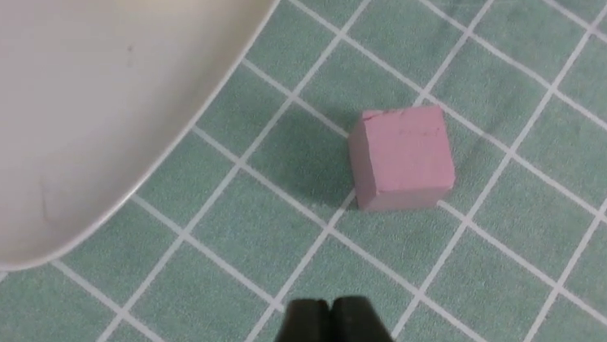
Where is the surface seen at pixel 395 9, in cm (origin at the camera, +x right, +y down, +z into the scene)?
(4.5, -7.9, 36.0)

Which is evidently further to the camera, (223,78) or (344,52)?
(344,52)

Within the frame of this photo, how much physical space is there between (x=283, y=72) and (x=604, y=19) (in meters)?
0.165

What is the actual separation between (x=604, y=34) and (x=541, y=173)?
0.273 feet

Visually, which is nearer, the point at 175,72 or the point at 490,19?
the point at 175,72

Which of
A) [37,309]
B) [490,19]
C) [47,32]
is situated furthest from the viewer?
[490,19]

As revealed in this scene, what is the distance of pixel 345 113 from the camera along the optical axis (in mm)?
342

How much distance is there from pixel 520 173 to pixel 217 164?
0.140 meters

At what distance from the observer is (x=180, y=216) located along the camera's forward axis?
0.319 metres

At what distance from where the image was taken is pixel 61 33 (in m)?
0.329

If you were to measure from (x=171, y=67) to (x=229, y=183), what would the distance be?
5.9cm

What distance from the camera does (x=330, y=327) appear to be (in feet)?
0.336

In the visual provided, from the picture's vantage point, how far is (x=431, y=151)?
11.94 inches

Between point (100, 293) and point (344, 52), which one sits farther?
point (344, 52)

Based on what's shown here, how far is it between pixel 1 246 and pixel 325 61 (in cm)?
16.3

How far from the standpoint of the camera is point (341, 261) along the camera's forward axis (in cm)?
32.1

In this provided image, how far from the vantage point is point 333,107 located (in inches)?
13.48

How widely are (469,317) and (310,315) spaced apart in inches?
9.02

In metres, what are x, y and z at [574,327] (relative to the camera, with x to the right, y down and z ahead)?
(0.118, 0.068, 0.325)

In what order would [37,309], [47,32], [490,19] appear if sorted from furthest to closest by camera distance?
[490,19] → [47,32] → [37,309]

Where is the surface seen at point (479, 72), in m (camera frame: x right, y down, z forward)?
(0.085, -0.048, 0.357)

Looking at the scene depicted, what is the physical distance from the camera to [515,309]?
0.325 m

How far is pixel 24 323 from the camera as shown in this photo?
298mm
